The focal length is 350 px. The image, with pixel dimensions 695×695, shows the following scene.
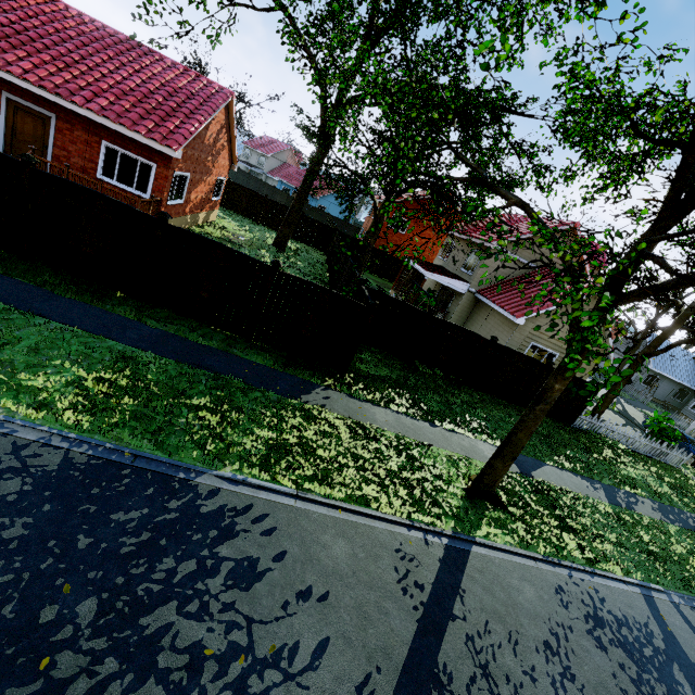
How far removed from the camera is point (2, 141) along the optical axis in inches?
518

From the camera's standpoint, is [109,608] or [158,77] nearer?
[109,608]

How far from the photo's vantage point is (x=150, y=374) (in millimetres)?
7379

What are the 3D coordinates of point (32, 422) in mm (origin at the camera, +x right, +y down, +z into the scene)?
(-4958, 1186, 5461)

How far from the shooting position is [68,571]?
403 centimetres

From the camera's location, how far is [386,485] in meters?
7.55

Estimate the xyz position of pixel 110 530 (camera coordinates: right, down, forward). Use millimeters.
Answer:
(-3131, 2415, 4586)

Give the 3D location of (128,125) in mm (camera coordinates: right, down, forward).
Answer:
(-8078, -8198, 12828)

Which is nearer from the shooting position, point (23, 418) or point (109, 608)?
point (109, 608)

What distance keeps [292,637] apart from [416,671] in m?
1.78

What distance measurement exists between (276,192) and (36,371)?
52144 millimetres

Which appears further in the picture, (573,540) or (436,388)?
(436,388)

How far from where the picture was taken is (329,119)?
16.8 m

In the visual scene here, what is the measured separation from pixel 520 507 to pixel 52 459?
397 inches

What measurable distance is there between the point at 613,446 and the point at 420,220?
27.2m

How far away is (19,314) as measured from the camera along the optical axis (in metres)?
7.33

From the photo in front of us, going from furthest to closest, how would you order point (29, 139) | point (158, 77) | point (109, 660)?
point (158, 77)
point (29, 139)
point (109, 660)

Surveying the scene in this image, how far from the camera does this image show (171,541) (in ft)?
15.7

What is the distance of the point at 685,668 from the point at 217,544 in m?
9.31

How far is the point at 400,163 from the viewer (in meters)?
7.52

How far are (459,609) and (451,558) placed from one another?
0.97 metres

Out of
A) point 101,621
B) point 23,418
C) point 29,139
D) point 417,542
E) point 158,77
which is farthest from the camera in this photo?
point 158,77

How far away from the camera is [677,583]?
9109mm
